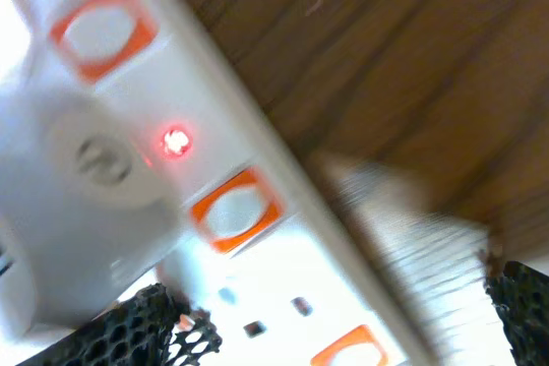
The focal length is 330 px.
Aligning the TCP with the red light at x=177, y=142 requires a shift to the left.
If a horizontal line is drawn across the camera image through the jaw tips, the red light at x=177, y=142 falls above it.
